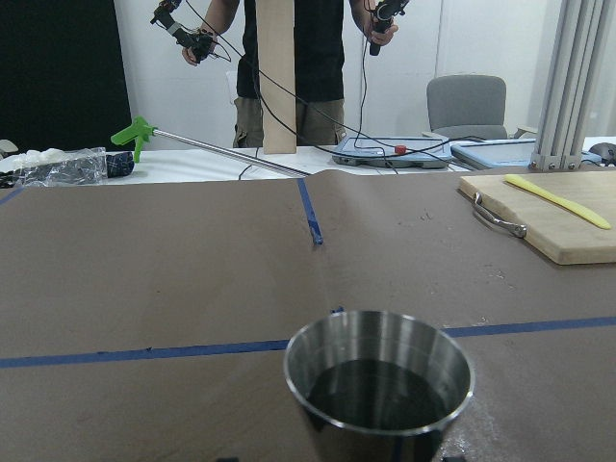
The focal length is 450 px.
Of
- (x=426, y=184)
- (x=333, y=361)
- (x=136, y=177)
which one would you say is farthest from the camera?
(x=136, y=177)

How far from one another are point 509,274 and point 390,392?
256 millimetres

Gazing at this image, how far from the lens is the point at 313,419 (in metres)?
0.16

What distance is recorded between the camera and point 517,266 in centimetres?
41.0

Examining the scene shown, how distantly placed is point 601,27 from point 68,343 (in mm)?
727

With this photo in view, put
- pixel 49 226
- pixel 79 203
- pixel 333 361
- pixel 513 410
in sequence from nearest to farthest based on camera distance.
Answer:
pixel 333 361 < pixel 513 410 < pixel 49 226 < pixel 79 203

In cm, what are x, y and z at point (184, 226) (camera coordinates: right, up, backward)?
(-14.1, 0.8, -50.8)

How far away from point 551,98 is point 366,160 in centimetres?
51.5

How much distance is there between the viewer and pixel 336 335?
19.0 centimetres

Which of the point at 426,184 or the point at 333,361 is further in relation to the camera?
the point at 426,184

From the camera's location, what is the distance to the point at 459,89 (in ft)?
7.25

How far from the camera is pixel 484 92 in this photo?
224.8 cm

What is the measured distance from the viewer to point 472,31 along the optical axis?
2452mm

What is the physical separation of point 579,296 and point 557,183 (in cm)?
26.9

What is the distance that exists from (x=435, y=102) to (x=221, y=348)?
2135 mm

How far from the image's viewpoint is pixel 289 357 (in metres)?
0.17

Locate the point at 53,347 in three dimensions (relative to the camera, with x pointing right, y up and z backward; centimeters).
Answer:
(-17.8, -8.0, -31.2)

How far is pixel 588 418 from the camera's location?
246 millimetres

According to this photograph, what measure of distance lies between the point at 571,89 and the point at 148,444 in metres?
0.68

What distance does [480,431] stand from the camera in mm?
240

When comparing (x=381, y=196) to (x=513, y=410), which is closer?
(x=513, y=410)

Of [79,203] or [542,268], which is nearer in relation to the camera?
[542,268]

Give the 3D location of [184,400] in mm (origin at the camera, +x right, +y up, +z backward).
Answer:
(-73, -99, -264)
